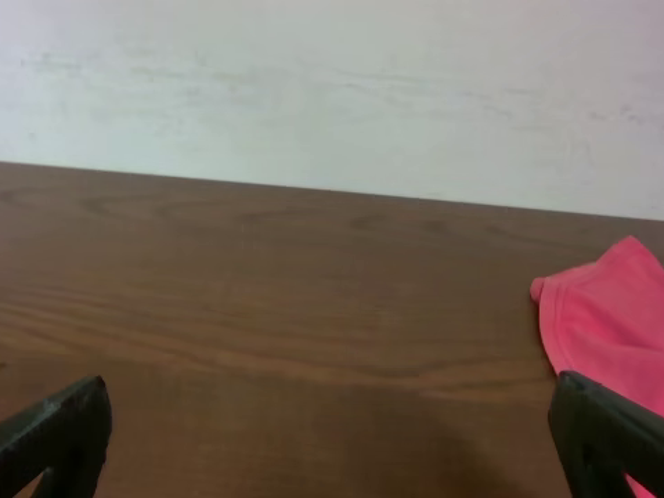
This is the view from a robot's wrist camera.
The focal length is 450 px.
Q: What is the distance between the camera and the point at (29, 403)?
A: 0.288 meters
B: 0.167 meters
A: A: 0.288 meters
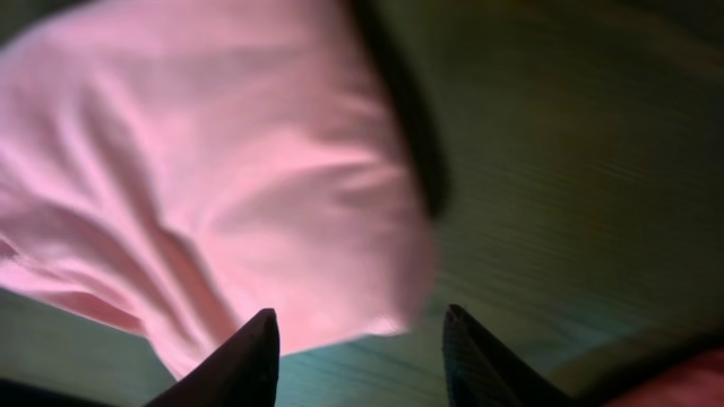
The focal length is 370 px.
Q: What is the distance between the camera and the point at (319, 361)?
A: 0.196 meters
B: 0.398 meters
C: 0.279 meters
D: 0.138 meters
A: C: 0.279 meters
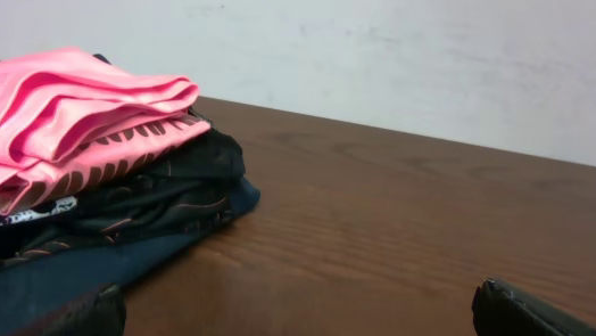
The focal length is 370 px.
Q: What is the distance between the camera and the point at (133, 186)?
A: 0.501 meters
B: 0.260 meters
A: B: 0.260 meters
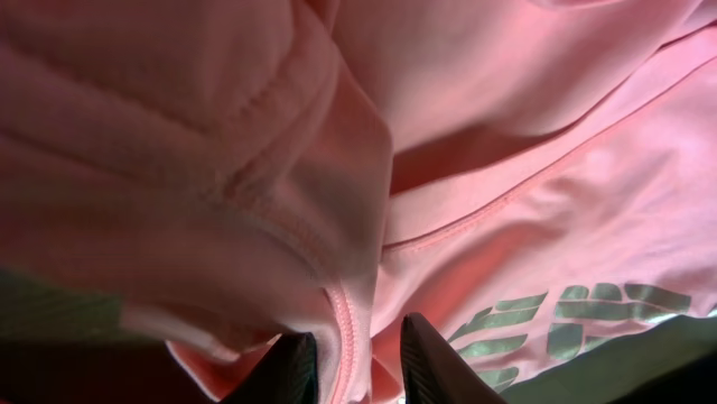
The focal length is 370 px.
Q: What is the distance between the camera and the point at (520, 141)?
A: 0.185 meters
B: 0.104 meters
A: B: 0.104 meters
